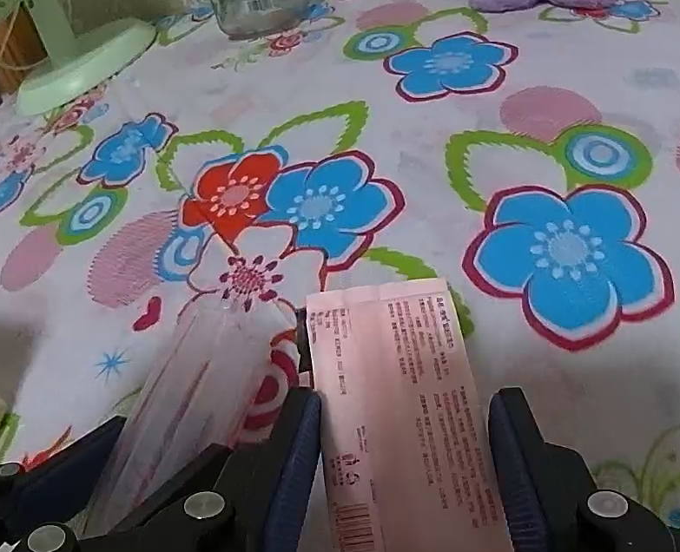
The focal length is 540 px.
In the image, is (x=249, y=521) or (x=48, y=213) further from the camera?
(x=48, y=213)

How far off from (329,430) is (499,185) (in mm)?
148

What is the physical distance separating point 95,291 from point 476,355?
18.2cm

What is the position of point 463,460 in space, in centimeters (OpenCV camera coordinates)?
(2.6, 4.0, 10.9)

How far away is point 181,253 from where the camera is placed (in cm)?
24.6

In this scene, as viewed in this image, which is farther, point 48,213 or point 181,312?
point 48,213

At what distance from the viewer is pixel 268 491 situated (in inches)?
3.31

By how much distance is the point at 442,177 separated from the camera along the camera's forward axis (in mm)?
237

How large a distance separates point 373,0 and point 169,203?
0.885 ft

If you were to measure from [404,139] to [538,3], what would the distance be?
205mm

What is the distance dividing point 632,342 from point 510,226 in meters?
0.070

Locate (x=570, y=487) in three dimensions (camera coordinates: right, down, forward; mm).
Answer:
(38, 37, 80)

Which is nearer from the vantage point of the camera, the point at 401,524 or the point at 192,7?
the point at 401,524

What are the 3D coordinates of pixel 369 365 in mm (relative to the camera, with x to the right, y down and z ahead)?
(7, 22, 128)

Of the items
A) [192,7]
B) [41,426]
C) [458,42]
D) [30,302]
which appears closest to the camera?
[41,426]

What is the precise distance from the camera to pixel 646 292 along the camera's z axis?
169 millimetres

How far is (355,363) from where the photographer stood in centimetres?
12.9

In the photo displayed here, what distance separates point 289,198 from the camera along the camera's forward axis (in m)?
0.254

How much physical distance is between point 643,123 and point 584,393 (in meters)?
0.159

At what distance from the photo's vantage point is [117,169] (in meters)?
0.322

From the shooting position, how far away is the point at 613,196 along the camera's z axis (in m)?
0.204

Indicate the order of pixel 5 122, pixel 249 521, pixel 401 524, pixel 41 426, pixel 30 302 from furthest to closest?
1. pixel 5 122
2. pixel 30 302
3. pixel 41 426
4. pixel 401 524
5. pixel 249 521

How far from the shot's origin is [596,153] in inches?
8.82
